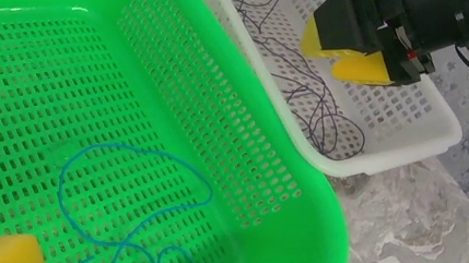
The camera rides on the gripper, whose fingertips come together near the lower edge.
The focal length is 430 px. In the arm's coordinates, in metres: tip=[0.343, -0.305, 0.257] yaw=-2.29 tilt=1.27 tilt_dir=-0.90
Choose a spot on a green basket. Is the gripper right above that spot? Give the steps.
Green basket: at (55, 35)
Spot straight below the gripper: below the image
Error right in the image ≈ -0.082 m
Error up in the image ≈ 0.275 m
Image right, in the arm's axes = (cos(yaw), sin(yaw)) = (cos(-2.29), sin(-2.29)) = (-0.659, -0.752)
Image up, in the arm's axes = (-sin(yaw), cos(yaw)) = (0.752, -0.659)
Move = error right * image right + error up * image up = -0.082 * (-0.659, -0.752) + 0.275 * (0.752, -0.659) = (0.261, -0.120) m
Goal = tip + move = (0.343, -0.305) + (0.261, -0.120) = (0.604, -0.425) m
Distance to move = sqrt(0.261^2 + (-0.120)^2) = 0.287 m
Lined up (within 0.02 m)? 0.287 >= 0.02, so no
